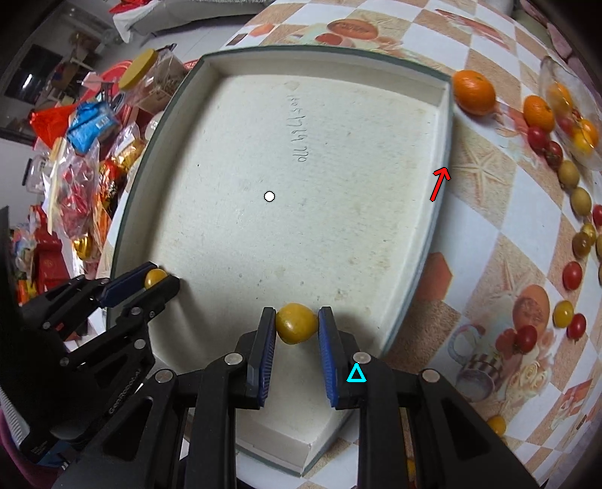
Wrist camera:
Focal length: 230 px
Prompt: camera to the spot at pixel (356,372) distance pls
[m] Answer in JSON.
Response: {"value_m": 0.071}

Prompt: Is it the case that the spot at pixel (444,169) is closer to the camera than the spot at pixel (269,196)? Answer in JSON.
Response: {"value": true}

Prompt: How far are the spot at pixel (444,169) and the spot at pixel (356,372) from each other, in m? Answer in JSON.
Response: {"value_m": 0.105}

